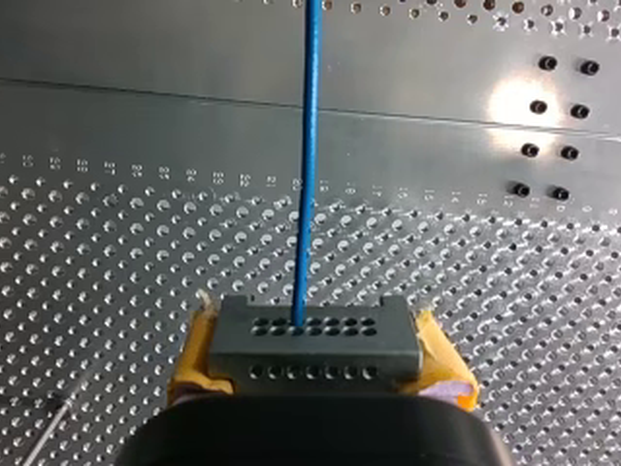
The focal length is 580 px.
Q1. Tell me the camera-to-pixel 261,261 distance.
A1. ~46 cm

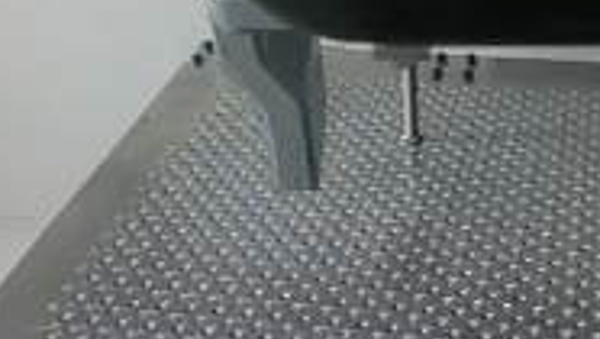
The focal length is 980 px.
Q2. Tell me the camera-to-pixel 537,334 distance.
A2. ~62 cm

